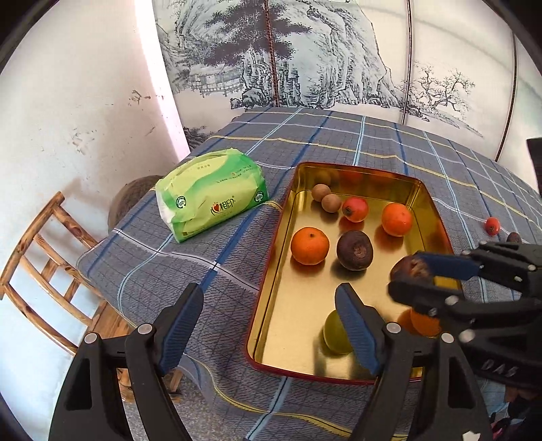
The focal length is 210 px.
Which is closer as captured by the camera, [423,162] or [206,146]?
[423,162]

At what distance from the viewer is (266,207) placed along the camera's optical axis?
25.8 cm

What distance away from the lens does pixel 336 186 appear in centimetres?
27.1

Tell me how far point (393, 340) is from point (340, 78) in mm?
787

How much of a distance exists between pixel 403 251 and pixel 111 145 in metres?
0.981

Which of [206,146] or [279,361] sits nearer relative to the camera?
[279,361]

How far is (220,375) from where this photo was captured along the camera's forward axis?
142 mm

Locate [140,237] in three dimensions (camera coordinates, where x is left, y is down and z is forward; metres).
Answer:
(0.189, 0.010, 0.263)

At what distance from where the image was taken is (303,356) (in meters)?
0.151

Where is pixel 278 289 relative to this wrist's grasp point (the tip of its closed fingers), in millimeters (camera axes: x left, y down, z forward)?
(-9, 22, 65)

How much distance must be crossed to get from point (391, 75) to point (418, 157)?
0.407 meters

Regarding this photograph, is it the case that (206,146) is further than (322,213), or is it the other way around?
(206,146)

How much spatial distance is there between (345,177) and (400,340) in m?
0.230

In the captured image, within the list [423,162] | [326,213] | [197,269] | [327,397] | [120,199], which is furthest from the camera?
[120,199]

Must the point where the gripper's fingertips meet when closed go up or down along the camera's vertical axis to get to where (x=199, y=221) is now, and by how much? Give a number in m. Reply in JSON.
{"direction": "up", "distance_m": 0.046}

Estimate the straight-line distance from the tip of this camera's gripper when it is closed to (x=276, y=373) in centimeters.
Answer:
5.9

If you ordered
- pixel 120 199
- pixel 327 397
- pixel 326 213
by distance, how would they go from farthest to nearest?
pixel 120 199 → pixel 326 213 → pixel 327 397

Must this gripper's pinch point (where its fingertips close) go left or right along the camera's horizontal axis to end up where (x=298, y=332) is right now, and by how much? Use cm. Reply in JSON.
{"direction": "right", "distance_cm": 2.6}

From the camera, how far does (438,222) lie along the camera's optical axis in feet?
0.569

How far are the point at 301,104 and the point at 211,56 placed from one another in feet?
1.371

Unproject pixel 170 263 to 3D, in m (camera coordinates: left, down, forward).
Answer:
(0.106, 0.036, 0.205)

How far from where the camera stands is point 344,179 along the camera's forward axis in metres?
0.260

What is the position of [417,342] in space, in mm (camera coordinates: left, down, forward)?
(-61, 47, 61)

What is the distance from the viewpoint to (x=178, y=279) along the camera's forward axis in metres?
0.187

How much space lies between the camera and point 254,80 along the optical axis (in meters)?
0.645

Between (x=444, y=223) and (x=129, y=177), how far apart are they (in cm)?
105.3

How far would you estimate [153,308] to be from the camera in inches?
6.92
